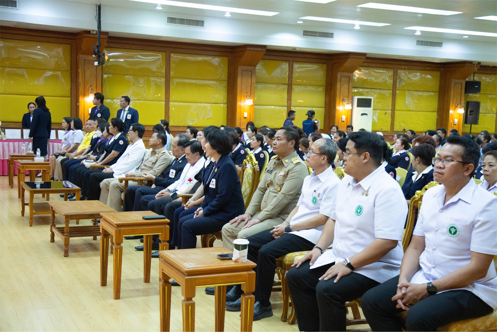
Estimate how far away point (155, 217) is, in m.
3.452
